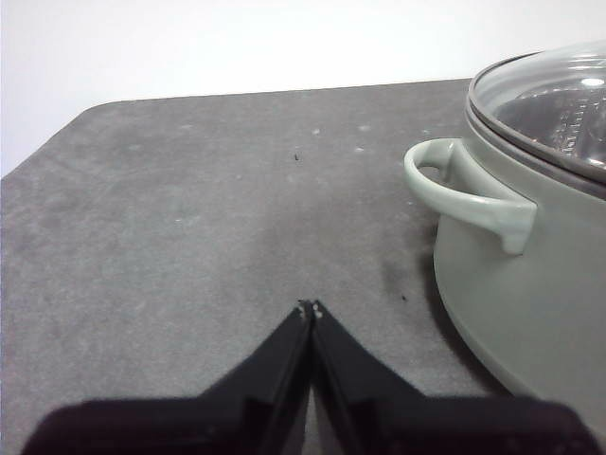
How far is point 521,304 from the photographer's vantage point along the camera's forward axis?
19.5cm

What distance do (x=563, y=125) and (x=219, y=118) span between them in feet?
1.563

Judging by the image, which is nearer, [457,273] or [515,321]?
[515,321]

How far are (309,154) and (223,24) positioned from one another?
1.081 feet

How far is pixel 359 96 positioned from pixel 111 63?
1.369 feet

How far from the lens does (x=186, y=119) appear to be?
25.37 inches

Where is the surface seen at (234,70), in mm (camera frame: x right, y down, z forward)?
(-129, -268, 734)

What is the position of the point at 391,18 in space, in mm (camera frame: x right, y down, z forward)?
(131, -337, 695)

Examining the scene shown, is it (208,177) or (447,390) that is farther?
(208,177)

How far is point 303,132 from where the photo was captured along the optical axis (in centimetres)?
57.5

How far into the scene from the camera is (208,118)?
2.105 feet

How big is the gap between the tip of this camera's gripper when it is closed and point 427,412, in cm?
7.9

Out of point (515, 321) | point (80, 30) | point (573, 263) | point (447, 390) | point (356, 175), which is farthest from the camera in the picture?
point (80, 30)

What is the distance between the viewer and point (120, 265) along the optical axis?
13.73 inches

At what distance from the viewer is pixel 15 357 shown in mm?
275

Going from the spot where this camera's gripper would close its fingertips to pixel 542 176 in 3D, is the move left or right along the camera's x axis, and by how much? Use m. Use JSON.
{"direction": "right", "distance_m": 0.092}

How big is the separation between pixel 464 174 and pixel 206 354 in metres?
0.183

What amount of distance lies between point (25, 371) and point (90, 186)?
0.850 ft

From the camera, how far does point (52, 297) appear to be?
0.322 meters

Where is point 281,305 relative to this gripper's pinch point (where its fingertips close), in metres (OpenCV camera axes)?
(-0.020, 0.027, 0.165)

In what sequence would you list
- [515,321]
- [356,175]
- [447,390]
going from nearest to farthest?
[515,321], [447,390], [356,175]

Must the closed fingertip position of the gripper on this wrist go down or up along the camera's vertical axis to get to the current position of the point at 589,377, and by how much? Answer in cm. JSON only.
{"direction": "down", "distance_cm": 3.4}

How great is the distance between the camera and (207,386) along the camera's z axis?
0.811 feet

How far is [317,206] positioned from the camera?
1.339 ft

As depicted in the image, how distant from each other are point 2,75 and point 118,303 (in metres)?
0.645

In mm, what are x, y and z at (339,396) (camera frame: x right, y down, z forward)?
(5, 31, 80)

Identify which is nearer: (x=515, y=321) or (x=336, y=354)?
(x=336, y=354)
